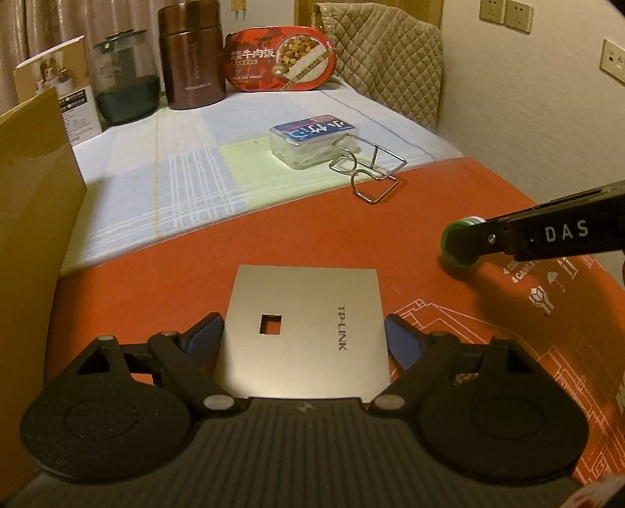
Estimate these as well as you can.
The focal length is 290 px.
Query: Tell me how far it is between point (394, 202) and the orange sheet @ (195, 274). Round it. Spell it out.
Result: Eighteen centimetres.
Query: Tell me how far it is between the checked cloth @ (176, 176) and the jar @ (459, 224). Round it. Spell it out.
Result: Twenty-six centimetres.
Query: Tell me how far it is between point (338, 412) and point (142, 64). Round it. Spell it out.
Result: Fifty-four centimetres.
